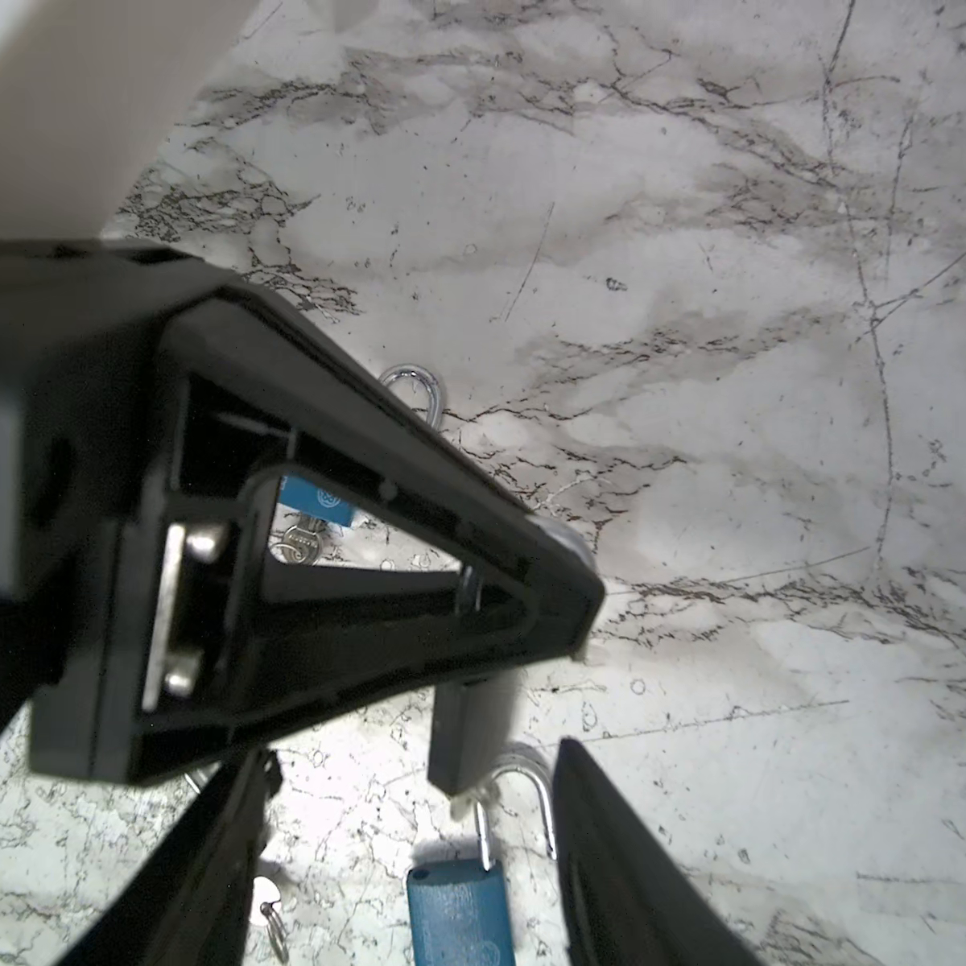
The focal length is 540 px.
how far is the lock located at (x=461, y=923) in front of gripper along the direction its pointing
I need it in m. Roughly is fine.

around 0.04 metres

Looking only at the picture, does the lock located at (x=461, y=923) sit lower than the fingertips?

yes

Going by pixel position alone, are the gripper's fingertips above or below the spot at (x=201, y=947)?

above

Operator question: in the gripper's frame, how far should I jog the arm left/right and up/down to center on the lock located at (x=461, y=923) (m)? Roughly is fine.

0.02 metres to the right, then 0.14 metres down

